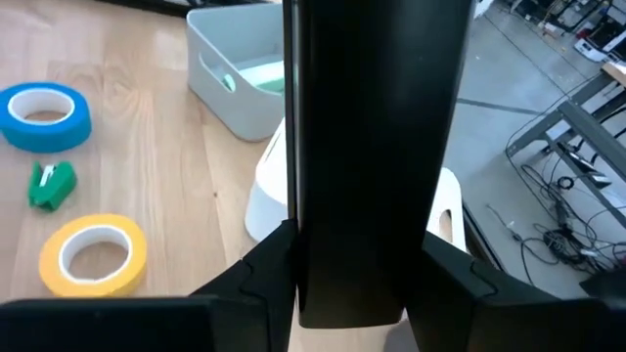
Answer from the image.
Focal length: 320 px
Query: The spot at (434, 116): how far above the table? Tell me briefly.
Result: The spot at (434, 116) is 23.8 cm above the table.
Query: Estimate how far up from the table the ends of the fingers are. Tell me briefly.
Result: The tool tip's height over the table is 18.2 cm.
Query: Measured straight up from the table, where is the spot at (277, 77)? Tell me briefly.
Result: Relative to the table, the height of the spot at (277, 77) is 5.4 cm.
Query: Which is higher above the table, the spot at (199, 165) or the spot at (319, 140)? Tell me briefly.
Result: The one that's higher is the spot at (319, 140).
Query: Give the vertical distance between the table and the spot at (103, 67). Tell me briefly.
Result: Relative to the table, the height of the spot at (103, 67) is 0.0 cm.
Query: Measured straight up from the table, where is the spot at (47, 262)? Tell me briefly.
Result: Relative to the table, the height of the spot at (47, 262) is 2.1 cm.
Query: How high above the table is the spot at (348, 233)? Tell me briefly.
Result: Relative to the table, the height of the spot at (348, 233) is 21.0 cm.
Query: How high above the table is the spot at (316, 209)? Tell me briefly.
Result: Measured up from the table, the spot at (316, 209) is at 21.3 cm.
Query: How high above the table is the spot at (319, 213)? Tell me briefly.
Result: The spot at (319, 213) is 21.2 cm above the table.
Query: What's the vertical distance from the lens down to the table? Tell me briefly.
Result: The camera is 26.6 cm above the table.
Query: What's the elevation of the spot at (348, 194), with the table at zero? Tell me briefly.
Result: Measured up from the table, the spot at (348, 194) is at 21.9 cm.
